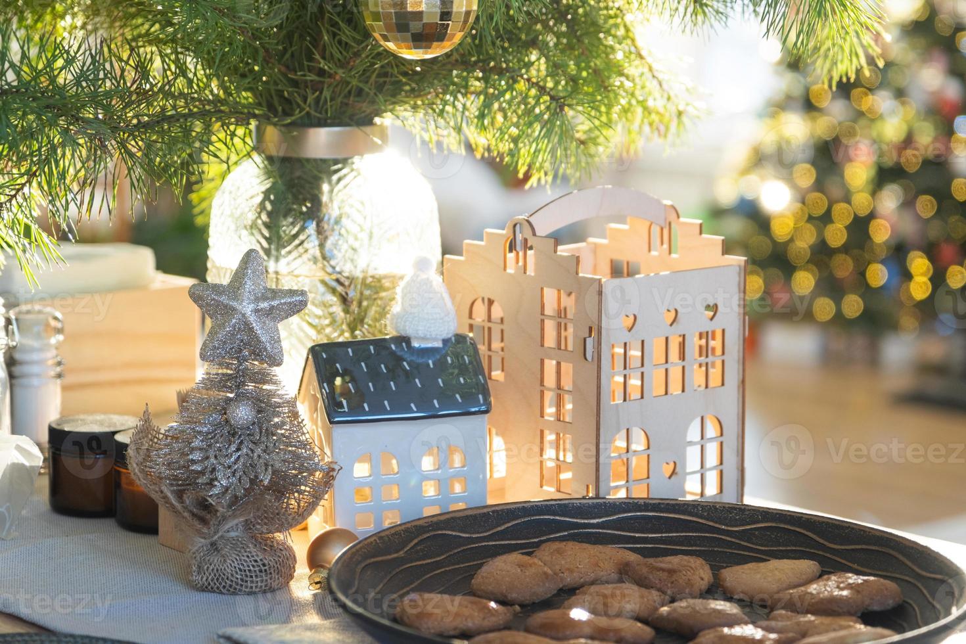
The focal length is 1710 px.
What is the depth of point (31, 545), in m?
1.07
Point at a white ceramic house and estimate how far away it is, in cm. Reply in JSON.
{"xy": [397, 429], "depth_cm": 104.8}
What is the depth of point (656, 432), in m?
1.12
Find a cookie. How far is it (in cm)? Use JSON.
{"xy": [840, 596], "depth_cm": 92.9}
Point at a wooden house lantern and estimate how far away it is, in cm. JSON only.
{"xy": [608, 353], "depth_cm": 107.5}
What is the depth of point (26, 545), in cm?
106.6
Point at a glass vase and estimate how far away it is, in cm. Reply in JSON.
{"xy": [326, 228], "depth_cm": 112.7}
